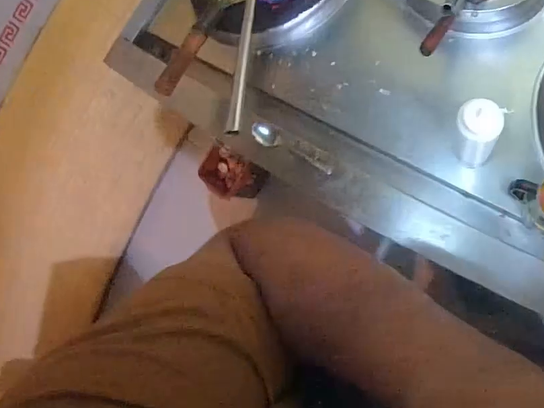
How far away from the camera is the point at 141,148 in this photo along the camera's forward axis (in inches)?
56.51

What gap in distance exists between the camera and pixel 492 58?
61.4 centimetres

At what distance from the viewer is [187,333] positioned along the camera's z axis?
0.195 metres

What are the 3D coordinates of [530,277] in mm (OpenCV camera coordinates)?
(379, 125, 533)

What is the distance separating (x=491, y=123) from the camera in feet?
1.446

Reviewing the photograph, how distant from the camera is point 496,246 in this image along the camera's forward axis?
0.569 m

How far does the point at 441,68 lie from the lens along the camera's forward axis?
649 millimetres

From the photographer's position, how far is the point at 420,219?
0.605m

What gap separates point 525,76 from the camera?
579 millimetres

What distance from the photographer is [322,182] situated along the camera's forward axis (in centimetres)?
66.2
